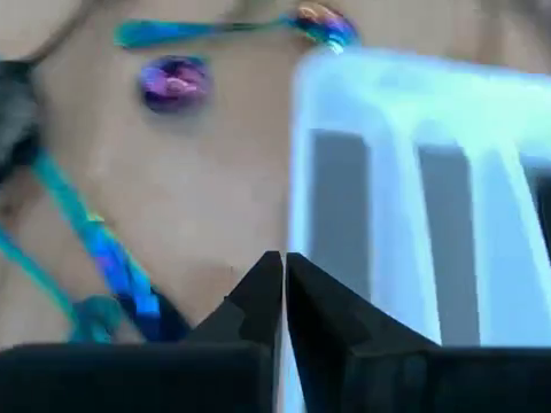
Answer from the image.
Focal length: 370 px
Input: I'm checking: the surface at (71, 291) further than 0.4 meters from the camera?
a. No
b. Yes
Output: a
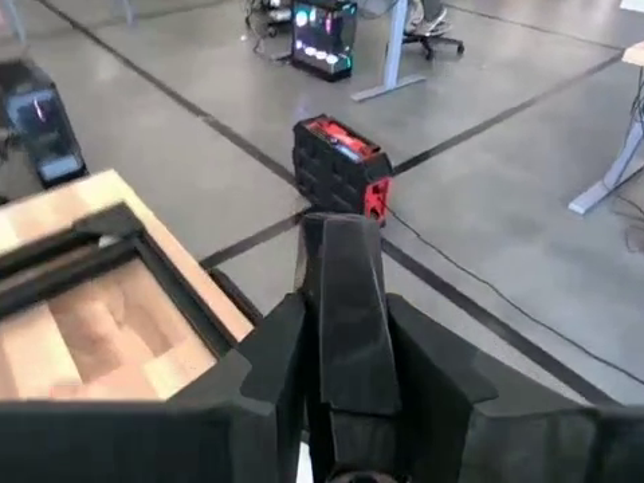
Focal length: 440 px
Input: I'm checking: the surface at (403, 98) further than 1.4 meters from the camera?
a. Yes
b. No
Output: a
